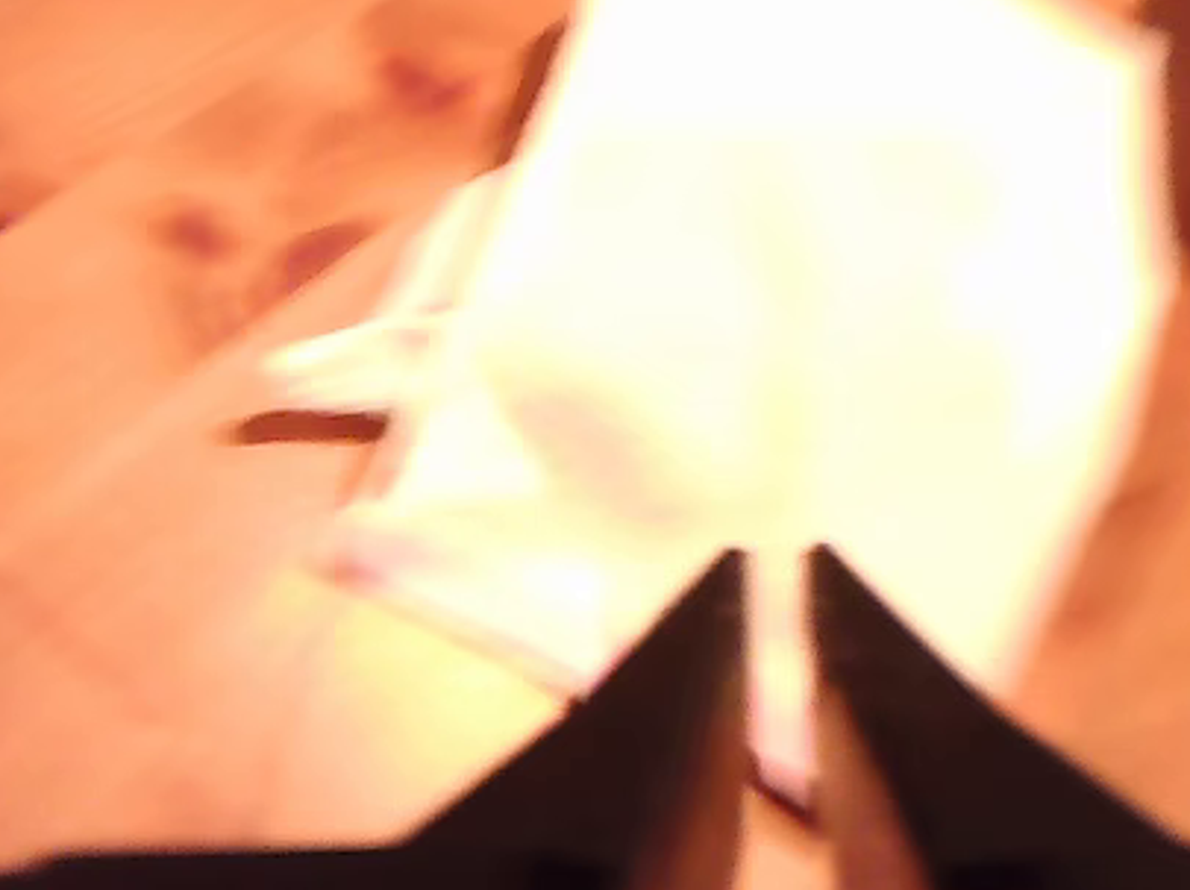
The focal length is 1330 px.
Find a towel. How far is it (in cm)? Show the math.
Pixel: (827, 286)
Endpoints: (526, 125), (1076, 556)
Size in pixels = sqrt((1076 - 526)^2 + (556 - 125)^2) = 699 px
Actual size ≈ 15.5 cm
Distance from the camera = focal length * actual size / size in pixels = 1330 * 15.5 / 699 = 29.5 cm
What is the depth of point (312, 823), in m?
0.220
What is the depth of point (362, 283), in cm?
26.3
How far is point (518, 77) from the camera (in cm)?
29.8
